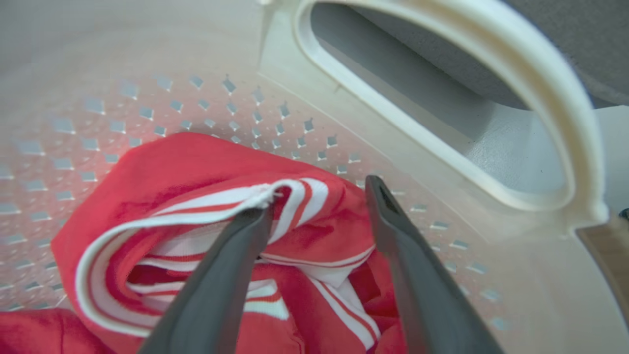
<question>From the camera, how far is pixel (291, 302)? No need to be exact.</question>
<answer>approximately 0.11m</answer>
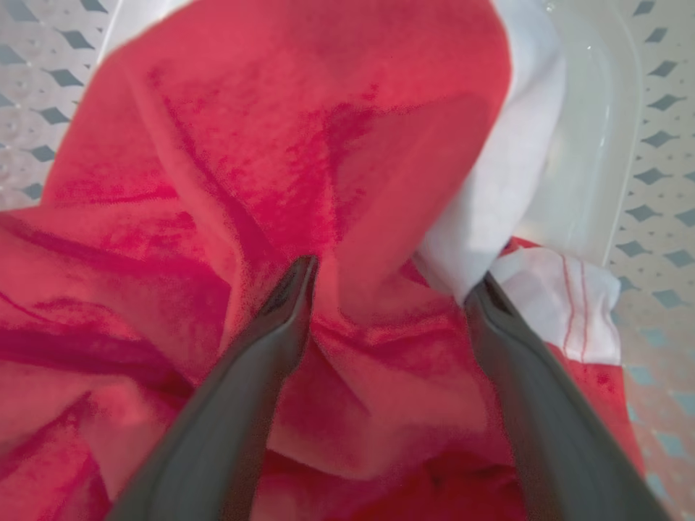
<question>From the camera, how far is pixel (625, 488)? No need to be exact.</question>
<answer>approximately 0.05m</answer>
